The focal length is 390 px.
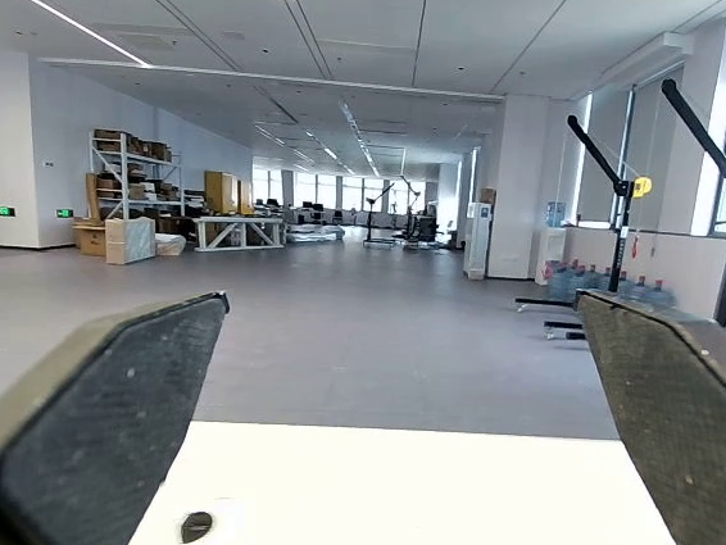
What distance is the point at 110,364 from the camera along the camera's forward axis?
2.56 inches

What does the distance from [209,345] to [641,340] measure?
9.3 cm

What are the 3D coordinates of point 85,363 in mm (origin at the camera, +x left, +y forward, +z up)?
(41, 61, -13)

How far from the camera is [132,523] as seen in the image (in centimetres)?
7.3

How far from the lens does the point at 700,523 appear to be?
0.186ft

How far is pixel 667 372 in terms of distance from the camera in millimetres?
63

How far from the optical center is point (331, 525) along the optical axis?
0.28 m

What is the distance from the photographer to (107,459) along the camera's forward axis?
6.6 centimetres

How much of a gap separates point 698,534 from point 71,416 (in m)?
0.10

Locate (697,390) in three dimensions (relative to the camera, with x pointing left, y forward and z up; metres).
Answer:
(-0.052, 0.057, -0.019)

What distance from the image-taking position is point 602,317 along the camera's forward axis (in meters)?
0.08

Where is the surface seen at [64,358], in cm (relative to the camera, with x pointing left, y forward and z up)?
(4.5, 6.3, -1.3)

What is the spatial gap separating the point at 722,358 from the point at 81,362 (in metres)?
0.10

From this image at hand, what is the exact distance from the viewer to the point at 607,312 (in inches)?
3.22

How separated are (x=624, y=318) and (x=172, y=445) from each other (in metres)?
0.10

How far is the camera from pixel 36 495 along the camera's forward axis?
53 millimetres

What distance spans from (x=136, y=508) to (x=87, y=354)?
0.03 meters

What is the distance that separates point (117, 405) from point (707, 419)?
9.3 cm
